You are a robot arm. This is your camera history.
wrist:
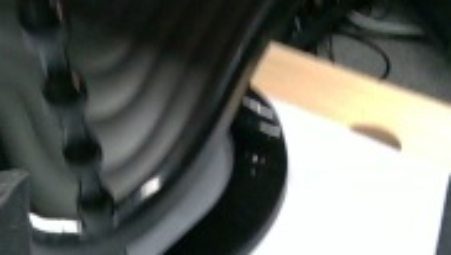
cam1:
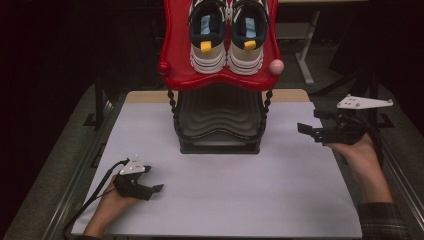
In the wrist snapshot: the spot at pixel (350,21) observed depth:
78.7 inches
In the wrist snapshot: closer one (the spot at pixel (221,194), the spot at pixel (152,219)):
The spot at pixel (152,219)
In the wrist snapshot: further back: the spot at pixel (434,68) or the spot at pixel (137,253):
The spot at pixel (434,68)
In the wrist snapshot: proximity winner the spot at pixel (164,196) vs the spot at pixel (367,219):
The spot at pixel (164,196)
